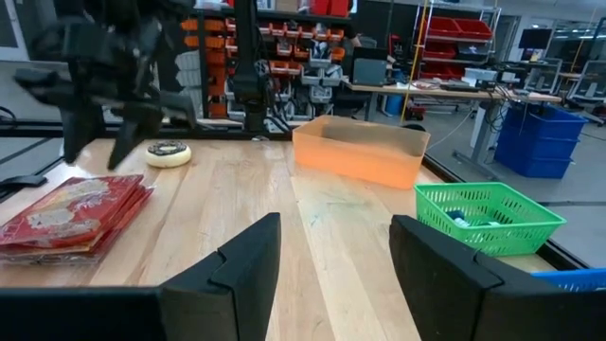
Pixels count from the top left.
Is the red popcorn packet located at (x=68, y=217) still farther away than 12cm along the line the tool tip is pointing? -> yep
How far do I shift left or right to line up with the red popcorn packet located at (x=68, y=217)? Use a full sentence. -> Lining my fingers up with the red popcorn packet located at (x=68, y=217) takes a sideways move of 27.8cm left.
